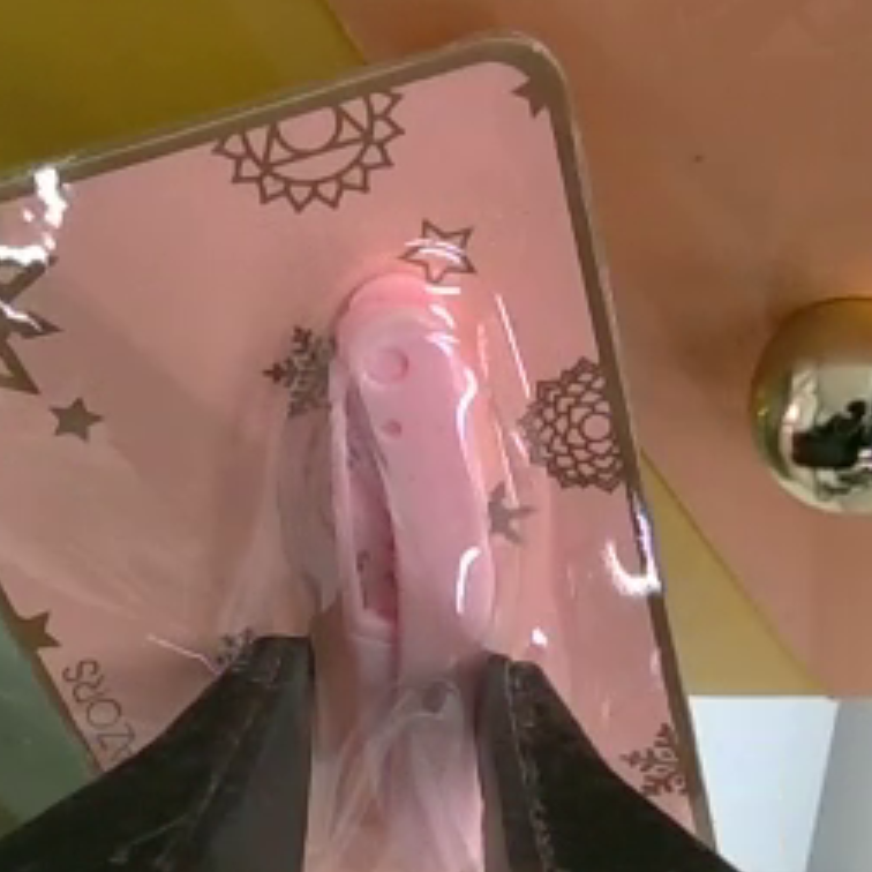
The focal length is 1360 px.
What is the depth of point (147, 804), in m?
0.098
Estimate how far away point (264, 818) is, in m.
0.116
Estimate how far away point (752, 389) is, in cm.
14.9
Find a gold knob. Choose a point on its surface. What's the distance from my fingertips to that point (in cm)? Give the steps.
Where the fingertips would meet: pixel (390, 687), depth ~ 14.9 cm
Gold knob: pixel (856, 382), depth ~ 14.0 cm
Ahead = object depth - fingertip depth = 14.0 - 14.9 = -0.9 cm
Right of the fingertips ~ 4.8 cm
Down from the fingertips ~ -3.2 cm
Total distance = sqrt(ahead**2 + right**2 + down**2) = sqrt((-0.9)**2 + 4.8**2 + (-3.2)**2) = 5.8 cm
